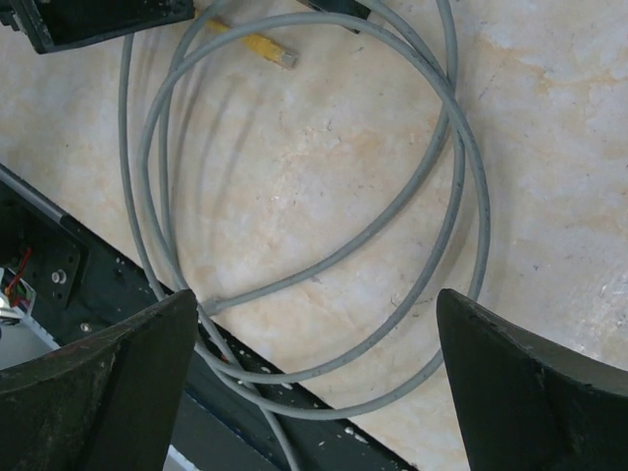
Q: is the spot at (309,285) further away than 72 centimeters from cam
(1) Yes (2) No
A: (2) No
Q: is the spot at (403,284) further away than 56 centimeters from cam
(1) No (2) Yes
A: (1) No
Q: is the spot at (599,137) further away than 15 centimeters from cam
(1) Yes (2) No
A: (1) Yes
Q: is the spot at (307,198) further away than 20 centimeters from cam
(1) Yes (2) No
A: (1) Yes
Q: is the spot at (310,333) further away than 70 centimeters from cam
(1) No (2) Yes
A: (1) No
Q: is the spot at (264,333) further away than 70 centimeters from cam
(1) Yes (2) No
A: (2) No
